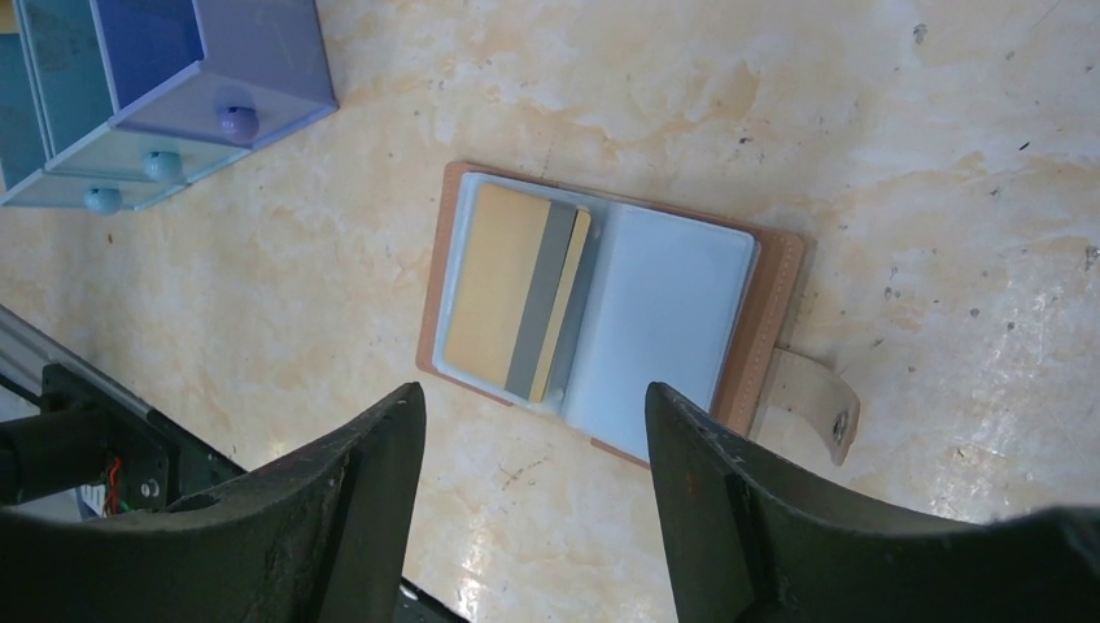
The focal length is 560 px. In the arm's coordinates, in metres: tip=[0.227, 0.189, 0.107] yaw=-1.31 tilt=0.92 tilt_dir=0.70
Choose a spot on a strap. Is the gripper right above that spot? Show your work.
Strap: pixel (807, 390)
Spot straight below the gripper: (639, 356)
Gap right in the image ≈ 0.060 m
Gap up in the image ≈ -0.010 m
Image right, in the arm's axes = (cos(yaw), sin(yaw)) = (cos(-1.31), sin(-1.31)) = (0.258, -0.966)
Image up, in the arm's axes = (-sin(yaw), cos(yaw)) = (0.966, 0.258)
Move = gap right * image right + gap up * image up = 0.060 * (0.258, -0.966) + (-0.010) * (0.966, 0.258) = (0.006, -0.061) m
Target = tip + move = (0.227, 0.189) + (0.006, -0.061) = (0.233, 0.128) m
Distance to move = sqrt(0.006^2 + (-0.061)^2) = 0.061 m
Lined up (within 0.02 m)? 0.061 >= 0.02, so no
